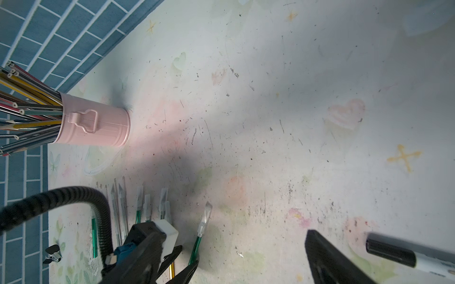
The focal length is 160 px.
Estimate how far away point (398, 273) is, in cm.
16.0
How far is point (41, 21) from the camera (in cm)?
37.2
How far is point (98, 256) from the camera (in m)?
0.415
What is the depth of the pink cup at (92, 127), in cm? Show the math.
Actual size ≈ 8.4 cm
Edges: (90, 144), (96, 102)
Size in pixels = sqrt((96 - 90)^2 + (144 - 102)^2) = 42 px
Depth = focal length * actual size / size in pixels = 160 * 8.4 / 42 = 32.0 cm
